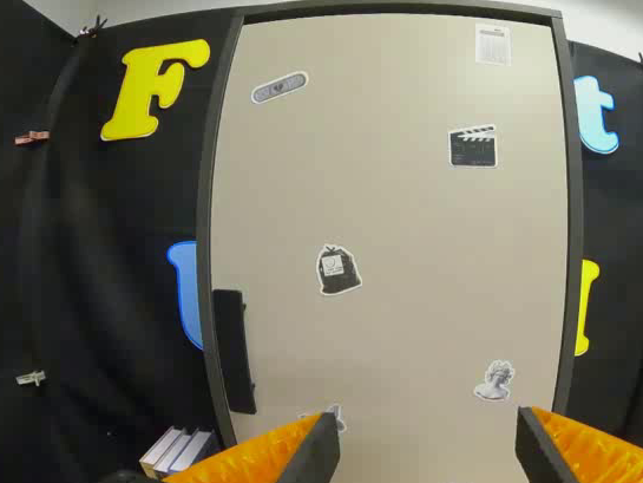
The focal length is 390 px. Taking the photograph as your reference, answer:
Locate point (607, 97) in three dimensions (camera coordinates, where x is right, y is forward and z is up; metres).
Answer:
(0.828, 0.865, 0.529)

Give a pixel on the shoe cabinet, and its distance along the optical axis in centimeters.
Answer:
[389, 284], 36.3 centimeters

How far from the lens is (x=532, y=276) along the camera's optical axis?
13.15 inches

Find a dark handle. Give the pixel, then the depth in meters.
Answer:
[234, 351], 0.396 meters

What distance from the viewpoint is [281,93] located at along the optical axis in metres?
0.39

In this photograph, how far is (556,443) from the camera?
0.313 feet

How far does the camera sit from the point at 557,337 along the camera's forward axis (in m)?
0.33

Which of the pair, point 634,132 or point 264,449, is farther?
point 634,132

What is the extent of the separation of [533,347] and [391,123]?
0.30 metres

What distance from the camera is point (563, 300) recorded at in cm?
32.7

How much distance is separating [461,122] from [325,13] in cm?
22.9

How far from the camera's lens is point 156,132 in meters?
0.93

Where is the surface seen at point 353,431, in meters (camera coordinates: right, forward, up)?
(0.022, 0.376, -0.236)

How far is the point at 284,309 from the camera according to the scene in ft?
1.26

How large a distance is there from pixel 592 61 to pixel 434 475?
1.31 meters

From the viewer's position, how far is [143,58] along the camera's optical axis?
93.9cm

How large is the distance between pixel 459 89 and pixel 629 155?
932mm

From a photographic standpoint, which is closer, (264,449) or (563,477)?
(563,477)

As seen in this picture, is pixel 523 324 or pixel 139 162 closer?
pixel 523 324
